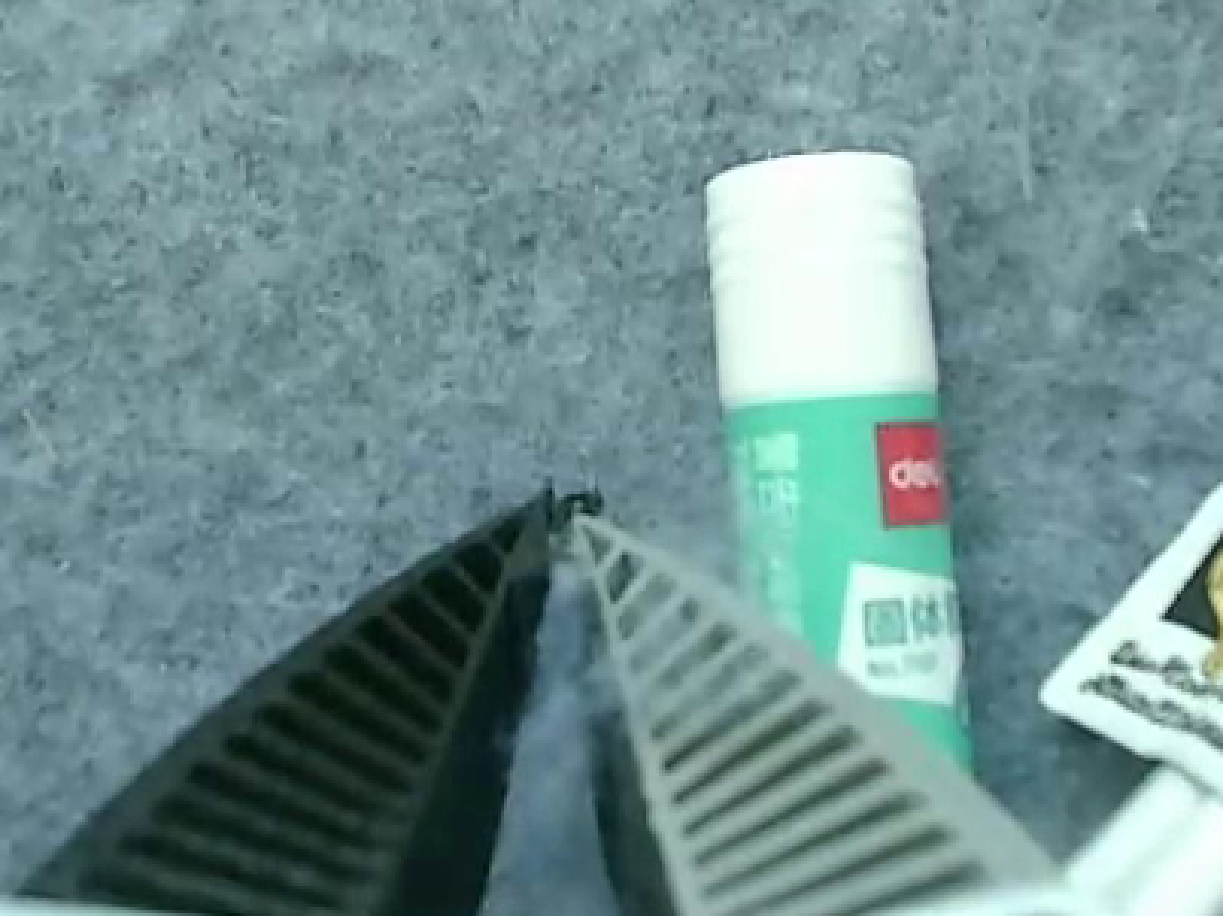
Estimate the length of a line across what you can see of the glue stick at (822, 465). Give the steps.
Real size ≈ 1.9 cm
Endpoints: (729, 474), (943, 454)
Size in pixels = √((943 - 729)² + (474 - 454)²) = 215 px
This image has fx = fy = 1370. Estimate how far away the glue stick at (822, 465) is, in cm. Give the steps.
Depth = focal length × real size / size in pixels = 1370 × 1.9 / 215 = 12.1 cm
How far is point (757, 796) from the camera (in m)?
0.085
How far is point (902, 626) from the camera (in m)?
0.114
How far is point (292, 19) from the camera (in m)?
0.149
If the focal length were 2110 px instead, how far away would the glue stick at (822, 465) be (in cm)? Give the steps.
Depth = focal length × real size / size in pixels = 2110 × 1.9 / 215 = 18.6 cm
